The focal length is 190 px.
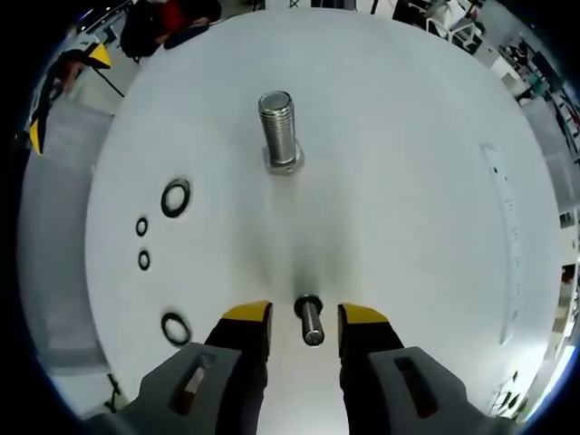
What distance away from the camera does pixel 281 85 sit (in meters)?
0.170

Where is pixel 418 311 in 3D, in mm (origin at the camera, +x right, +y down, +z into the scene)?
(103, 76, 127)

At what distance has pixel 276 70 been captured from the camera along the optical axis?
17.6 centimetres

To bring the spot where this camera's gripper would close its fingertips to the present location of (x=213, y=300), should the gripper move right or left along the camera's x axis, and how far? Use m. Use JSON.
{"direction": "left", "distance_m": 0.070}

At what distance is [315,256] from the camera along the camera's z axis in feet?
0.453

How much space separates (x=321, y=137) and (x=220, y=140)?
0.303 feet

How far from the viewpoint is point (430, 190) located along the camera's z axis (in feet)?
0.479

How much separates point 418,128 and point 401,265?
5.71 inches

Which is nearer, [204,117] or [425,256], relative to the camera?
[425,256]

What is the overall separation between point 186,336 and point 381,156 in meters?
0.236

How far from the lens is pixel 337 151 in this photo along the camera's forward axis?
153 millimetres

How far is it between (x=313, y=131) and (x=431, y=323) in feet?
0.673

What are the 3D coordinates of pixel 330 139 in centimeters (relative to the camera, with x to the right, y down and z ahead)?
(2.9, -7.2, 15.5)

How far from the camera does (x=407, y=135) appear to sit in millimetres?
157

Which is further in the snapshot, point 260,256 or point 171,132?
point 171,132

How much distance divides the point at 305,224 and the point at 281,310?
6.7cm

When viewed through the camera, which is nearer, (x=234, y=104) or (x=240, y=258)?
(x=240, y=258)

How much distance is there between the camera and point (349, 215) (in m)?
0.143

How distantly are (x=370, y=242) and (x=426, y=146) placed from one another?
0.123 meters

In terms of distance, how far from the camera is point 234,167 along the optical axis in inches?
5.97

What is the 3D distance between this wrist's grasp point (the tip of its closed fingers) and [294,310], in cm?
0.8

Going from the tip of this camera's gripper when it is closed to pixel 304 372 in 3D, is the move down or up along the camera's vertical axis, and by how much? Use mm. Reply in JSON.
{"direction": "down", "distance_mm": 61}

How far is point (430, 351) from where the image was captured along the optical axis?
0.389ft

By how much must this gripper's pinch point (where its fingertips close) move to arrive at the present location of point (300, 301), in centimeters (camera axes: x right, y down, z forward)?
(-0.2, -0.4, 0.5)

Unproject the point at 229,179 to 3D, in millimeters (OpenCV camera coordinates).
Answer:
(-56, -35, 150)
